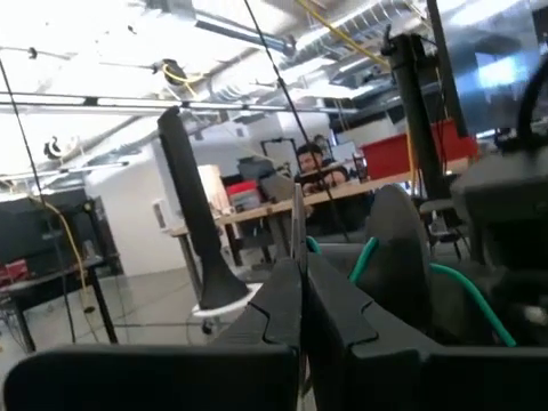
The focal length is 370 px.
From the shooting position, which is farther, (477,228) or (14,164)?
(14,164)

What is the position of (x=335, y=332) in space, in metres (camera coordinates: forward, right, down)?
(0.067, 0.011, 0.023)

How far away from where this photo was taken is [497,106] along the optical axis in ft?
2.60

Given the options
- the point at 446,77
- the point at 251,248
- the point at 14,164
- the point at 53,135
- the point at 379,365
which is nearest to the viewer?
the point at 379,365

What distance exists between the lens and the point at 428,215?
866mm

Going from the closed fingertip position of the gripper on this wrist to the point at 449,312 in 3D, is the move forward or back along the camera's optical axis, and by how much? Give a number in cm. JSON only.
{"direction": "forward", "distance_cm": 3.3}

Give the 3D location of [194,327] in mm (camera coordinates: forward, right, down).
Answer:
(3343, -725, 1110)

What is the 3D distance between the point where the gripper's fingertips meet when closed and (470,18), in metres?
0.85

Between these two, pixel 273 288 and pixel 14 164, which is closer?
pixel 273 288

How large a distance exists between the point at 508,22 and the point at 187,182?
4.360ft

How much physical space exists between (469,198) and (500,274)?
0.186ft

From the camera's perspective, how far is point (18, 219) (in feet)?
6.97

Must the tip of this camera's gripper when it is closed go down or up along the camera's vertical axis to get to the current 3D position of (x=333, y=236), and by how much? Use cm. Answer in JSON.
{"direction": "down", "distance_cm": 18.2}

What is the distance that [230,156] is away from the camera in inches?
211.03

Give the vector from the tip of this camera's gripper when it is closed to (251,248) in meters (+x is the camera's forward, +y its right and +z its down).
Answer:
(3.424, -0.223, 0.390)

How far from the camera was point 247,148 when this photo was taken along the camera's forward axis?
17.772 feet

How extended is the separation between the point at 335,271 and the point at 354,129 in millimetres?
5638

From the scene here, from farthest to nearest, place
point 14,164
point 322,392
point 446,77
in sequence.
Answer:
point 14,164 > point 446,77 > point 322,392

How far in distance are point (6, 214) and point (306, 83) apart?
13.807 feet

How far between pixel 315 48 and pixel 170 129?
11.470ft

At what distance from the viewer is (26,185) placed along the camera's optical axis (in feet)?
14.39

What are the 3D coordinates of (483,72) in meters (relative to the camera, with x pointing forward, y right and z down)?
(0.768, 0.433, -0.275)

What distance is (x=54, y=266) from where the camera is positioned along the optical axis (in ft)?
7.28

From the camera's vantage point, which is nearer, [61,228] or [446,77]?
[446,77]

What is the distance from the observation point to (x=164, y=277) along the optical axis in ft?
17.73

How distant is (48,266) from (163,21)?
2.21 m

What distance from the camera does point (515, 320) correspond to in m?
0.14
